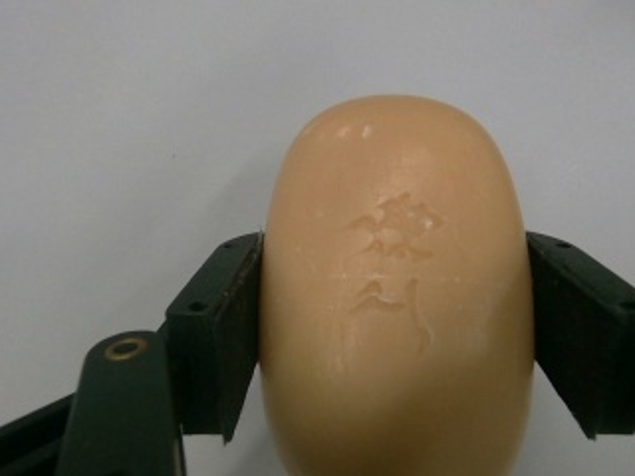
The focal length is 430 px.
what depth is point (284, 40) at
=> ~17.5 centimeters.
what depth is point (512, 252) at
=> ~8.1 centimeters.
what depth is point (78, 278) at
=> ~14.6 centimeters.
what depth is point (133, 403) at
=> ~5.6 centimeters.
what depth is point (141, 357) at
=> ~6.5 centimeters.
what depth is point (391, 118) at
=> ~8.8 centimeters.
